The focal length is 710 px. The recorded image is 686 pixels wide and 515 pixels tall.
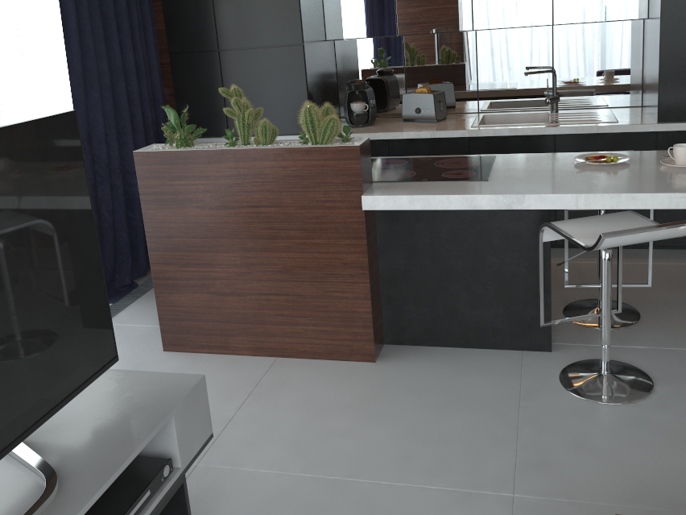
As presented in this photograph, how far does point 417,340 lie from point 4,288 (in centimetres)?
201

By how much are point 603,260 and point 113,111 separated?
2.83 meters

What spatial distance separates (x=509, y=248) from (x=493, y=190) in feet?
1.07

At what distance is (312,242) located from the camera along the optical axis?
3043 mm

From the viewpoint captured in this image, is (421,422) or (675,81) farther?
(675,81)

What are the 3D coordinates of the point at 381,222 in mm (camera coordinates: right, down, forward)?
(168, -156, 3117)

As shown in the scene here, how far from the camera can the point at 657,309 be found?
11.2 feet

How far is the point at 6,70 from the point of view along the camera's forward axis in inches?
132

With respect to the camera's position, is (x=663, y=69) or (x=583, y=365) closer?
(x=583, y=365)

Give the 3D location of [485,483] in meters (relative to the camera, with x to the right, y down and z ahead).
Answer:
(0.46, 0.71, 2.33)

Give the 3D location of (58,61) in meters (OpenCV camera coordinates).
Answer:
(-1.48, -1.02, 3.66)

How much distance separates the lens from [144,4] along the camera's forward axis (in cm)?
436

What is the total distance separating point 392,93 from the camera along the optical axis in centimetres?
492

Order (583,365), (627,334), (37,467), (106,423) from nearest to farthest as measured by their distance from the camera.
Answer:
(37,467) < (106,423) < (583,365) < (627,334)

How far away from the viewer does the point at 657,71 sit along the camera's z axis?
3.87m

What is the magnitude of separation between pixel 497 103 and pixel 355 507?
3234mm

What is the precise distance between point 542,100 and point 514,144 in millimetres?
711

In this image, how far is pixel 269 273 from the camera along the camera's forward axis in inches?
124

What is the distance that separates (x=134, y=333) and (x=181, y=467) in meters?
1.81

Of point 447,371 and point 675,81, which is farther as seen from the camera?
point 675,81

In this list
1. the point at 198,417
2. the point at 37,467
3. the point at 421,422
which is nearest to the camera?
the point at 37,467

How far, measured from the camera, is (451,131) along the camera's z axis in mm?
4208

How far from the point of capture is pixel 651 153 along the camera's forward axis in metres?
3.20
